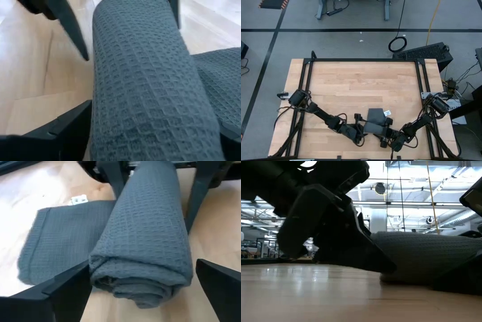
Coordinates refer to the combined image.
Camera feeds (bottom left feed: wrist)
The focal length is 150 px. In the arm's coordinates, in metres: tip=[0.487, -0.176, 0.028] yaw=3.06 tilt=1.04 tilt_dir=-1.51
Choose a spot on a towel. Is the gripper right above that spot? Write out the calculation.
Towel: at (144, 237)
Where the gripper would land: (146, 268)
Gap right in the picture: about 0.005 m
Gap up in the picture: about 0.003 m
Picture right, in the arm's axes = (cos(yaw), sin(yaw)) = (cos(3.06), sin(3.06)) = (-0.997, 0.082)
Picture up, in the arm's axes = (-sin(yaw), cos(yaw)) = (-0.082, -0.997)
Move = gap right * picture right + gap up * picture up = 0.005 * (-0.997, 0.082) + 0.003 * (-0.082, -0.997) = (-0.005, -0.003) m
Goal = tip + move = (0.487, -0.176) + (-0.005, -0.003) = (0.482, -0.179) m
Length of the move = sqrt((-0.005)^2 + (-0.003)^2) = 0.006 m
Lined up (within 0.02 m)? 0.006 < 0.02, so yes
